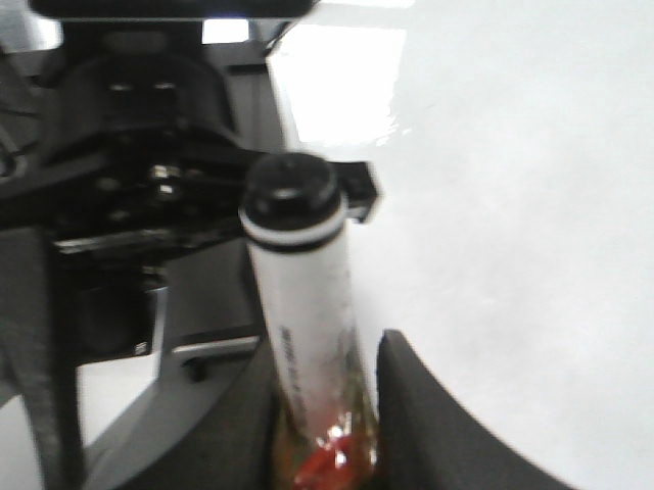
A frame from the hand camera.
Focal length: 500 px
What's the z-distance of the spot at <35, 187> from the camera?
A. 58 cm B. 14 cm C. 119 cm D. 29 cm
B
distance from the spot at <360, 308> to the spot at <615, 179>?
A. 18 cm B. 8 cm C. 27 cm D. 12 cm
A
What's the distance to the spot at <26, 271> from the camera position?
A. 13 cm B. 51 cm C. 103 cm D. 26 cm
A
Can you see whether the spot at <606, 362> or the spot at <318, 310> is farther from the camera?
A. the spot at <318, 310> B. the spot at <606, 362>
B
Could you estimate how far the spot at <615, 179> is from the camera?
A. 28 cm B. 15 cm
A
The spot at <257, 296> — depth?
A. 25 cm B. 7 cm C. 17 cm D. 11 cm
A
